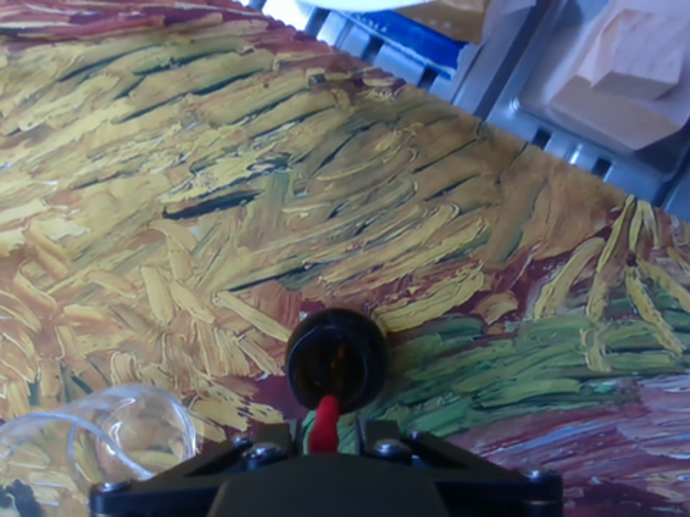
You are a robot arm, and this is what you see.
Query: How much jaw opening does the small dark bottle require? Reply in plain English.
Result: 5.3 centimeters or so.
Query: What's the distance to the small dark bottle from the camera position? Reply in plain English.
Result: The depth is 31.0 centimeters.
